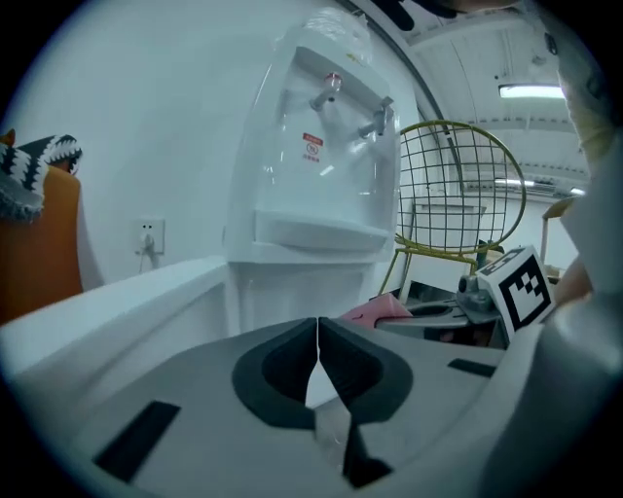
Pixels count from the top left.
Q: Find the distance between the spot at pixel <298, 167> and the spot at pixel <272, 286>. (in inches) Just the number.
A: 6.9
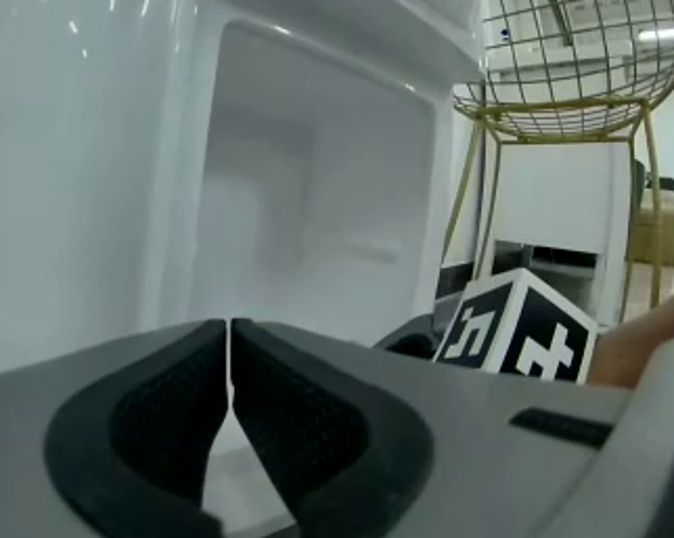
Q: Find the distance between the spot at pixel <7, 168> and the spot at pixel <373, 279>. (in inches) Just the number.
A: 13.5
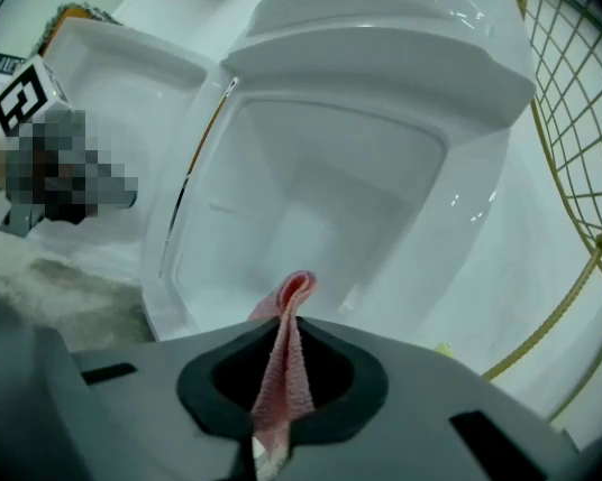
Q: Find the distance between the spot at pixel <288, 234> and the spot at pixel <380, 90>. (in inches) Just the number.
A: 10.3
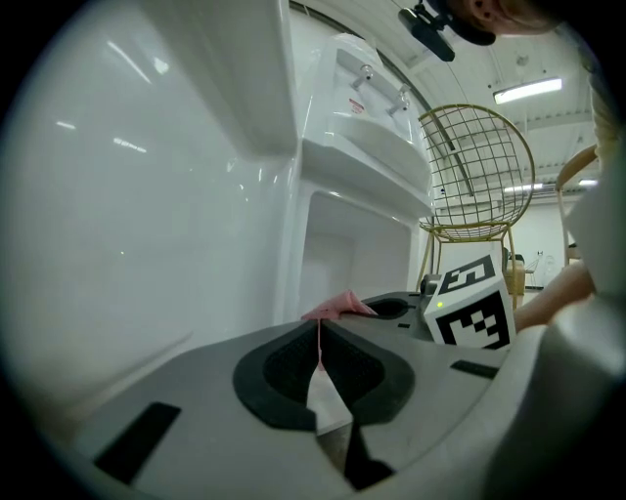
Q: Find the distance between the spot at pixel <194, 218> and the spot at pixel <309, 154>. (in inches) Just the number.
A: 5.3
